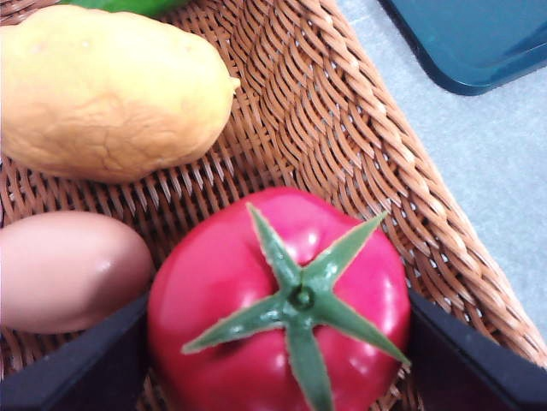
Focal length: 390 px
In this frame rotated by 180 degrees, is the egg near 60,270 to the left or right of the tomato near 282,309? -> right
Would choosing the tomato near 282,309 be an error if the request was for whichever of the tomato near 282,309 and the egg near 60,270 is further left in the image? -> yes
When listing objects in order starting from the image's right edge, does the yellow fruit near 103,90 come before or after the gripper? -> after
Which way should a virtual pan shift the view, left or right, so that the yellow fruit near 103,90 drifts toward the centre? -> left
